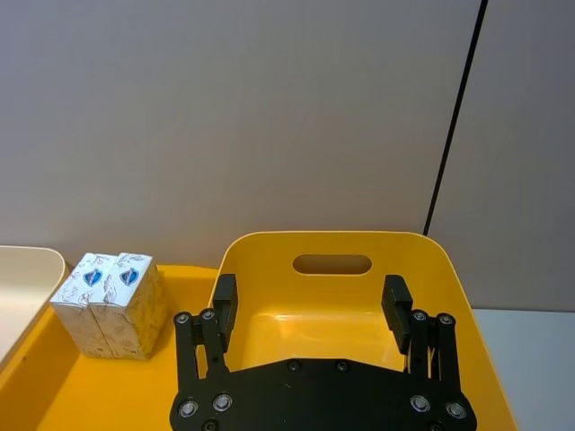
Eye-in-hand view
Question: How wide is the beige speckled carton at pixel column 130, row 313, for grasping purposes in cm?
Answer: around 7.1 centimeters

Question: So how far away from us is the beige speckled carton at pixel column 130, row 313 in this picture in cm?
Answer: around 31.5 centimeters

